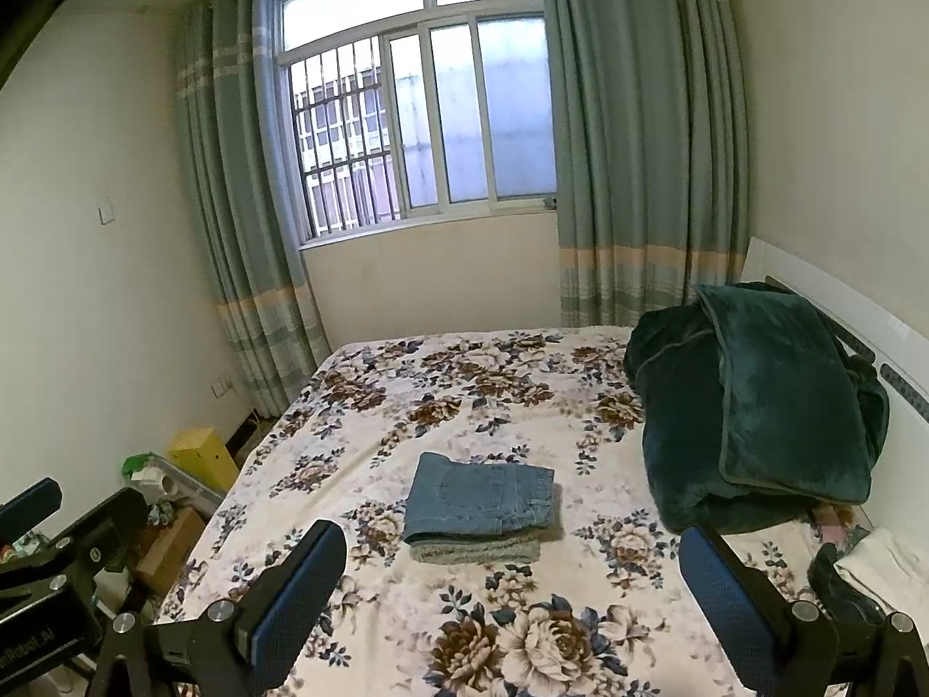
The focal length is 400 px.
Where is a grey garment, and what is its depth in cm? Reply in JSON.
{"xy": [454, 500], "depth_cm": 84.3}
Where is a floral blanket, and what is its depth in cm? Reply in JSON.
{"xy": [577, 671], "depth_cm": 60.1}
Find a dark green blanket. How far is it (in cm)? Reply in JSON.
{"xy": [762, 422], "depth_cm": 69.5}
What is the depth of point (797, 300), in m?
0.91
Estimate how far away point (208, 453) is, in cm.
151.9
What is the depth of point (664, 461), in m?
0.85
